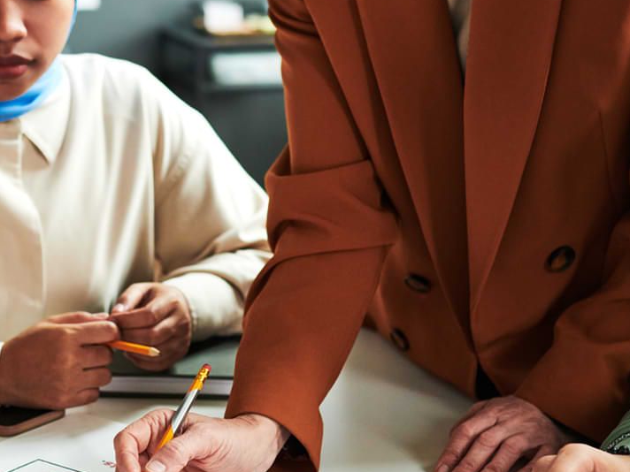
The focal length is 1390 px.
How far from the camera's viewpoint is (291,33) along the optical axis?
4.62ft

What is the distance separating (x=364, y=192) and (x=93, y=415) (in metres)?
0.35

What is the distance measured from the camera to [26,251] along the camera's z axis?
166 cm

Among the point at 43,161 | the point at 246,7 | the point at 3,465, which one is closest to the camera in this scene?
the point at 3,465

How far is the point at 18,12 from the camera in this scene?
1.57 metres

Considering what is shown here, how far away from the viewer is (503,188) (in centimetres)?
134

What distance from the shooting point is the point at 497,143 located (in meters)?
1.33

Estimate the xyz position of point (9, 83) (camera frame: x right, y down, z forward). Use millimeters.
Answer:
(-360, -180, 1607)

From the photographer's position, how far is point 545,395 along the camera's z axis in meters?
1.33

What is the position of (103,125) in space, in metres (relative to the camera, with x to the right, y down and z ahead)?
(-0.27, -0.14, 1.77)

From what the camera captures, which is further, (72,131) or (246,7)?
(246,7)

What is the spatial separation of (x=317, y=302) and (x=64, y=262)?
47 centimetres

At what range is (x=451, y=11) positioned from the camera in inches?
54.9

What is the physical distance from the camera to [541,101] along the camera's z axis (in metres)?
1.32

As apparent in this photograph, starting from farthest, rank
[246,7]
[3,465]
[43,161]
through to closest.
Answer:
[246,7], [43,161], [3,465]

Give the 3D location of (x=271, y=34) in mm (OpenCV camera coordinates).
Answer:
(-147, -674, 4649)

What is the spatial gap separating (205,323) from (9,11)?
1.42ft

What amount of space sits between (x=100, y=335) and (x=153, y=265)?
0.41 m

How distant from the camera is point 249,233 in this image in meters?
1.84

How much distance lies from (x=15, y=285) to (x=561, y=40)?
2.37 ft

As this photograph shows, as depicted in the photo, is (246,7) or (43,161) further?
(246,7)

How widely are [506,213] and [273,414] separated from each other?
308mm
